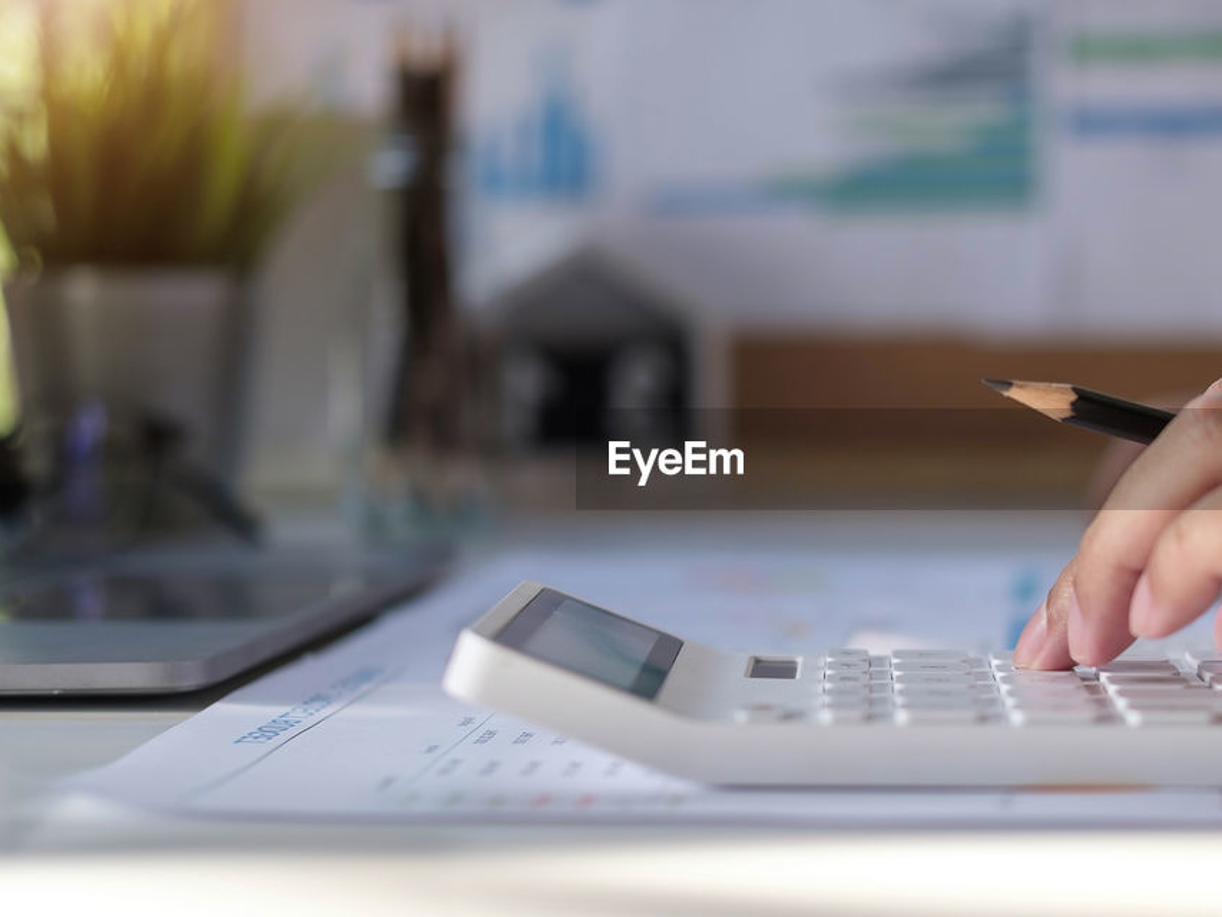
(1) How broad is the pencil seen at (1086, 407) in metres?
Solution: 0.008 m wide.
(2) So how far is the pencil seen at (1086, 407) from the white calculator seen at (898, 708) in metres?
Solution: They're about 0.087 m apart.
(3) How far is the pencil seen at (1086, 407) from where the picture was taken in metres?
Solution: The pencil seen at (1086, 407) sits about 0.468 m away.
